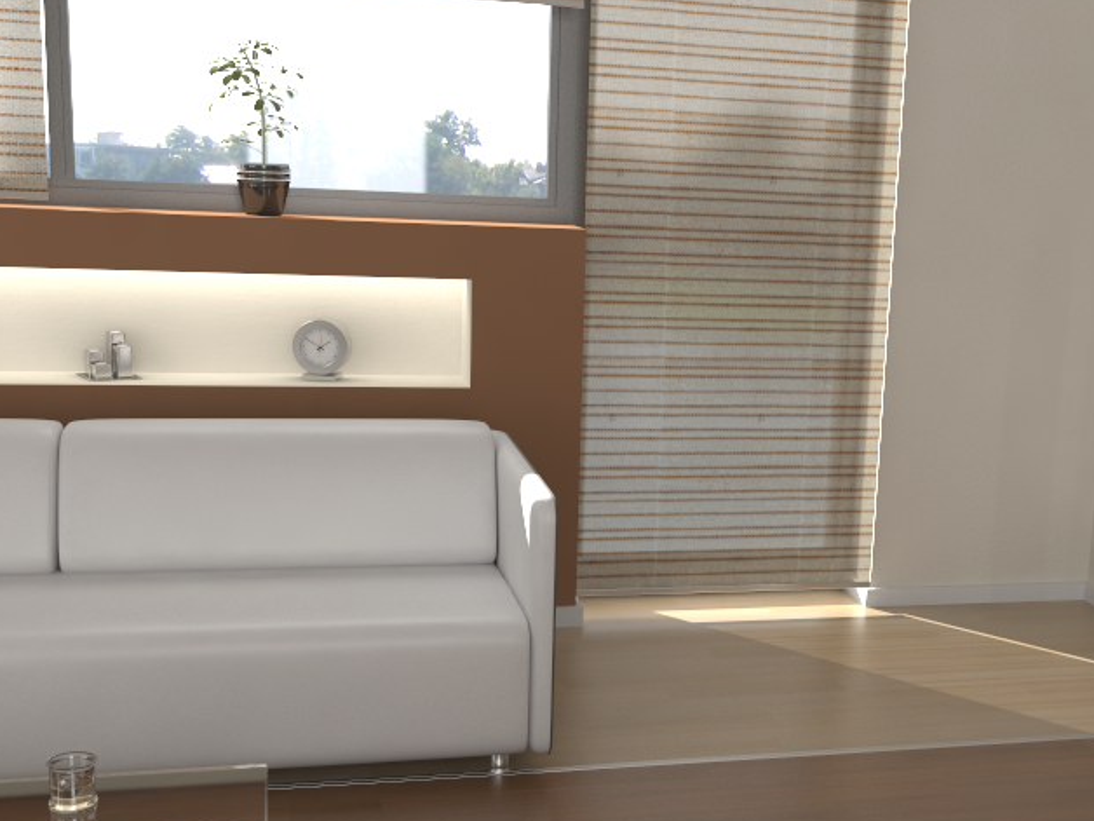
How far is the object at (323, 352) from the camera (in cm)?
451.9
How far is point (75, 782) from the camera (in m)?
2.550
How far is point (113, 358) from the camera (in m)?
4.298
